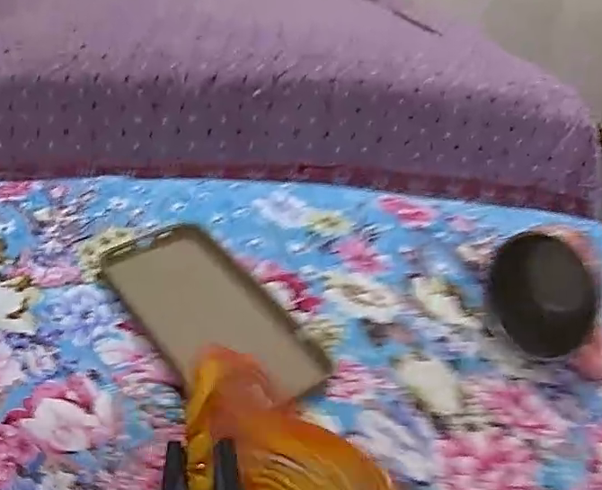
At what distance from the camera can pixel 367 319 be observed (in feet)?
1.063

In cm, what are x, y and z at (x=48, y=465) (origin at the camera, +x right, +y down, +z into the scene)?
(-10.9, 9.6, 21.1)

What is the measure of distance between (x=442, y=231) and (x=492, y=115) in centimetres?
67.8

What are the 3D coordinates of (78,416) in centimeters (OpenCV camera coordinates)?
(-10.4, 8.1, 23.8)

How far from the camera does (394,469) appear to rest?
242mm

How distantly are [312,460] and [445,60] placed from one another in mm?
1072

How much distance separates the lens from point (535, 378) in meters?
0.303

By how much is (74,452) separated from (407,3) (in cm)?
191.0

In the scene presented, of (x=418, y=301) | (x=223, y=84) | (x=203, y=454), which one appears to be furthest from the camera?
(x=223, y=84)

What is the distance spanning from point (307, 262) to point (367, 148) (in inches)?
26.10

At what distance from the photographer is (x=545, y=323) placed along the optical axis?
32.7cm

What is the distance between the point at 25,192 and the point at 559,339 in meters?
0.392

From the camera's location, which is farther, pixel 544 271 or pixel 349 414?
pixel 544 271

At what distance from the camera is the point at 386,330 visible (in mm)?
319

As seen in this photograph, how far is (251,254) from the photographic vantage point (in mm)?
355

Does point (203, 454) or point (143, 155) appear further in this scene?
point (143, 155)

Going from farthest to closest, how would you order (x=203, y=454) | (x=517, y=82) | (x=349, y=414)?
(x=517, y=82), (x=349, y=414), (x=203, y=454)

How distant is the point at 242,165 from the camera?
96.7 cm

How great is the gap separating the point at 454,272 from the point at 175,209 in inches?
7.85

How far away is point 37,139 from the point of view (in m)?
0.877

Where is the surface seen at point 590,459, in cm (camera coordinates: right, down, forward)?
(16.5, 10.9, 25.8)

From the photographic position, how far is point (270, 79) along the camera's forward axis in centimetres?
91.4

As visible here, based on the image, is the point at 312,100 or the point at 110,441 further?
the point at 312,100
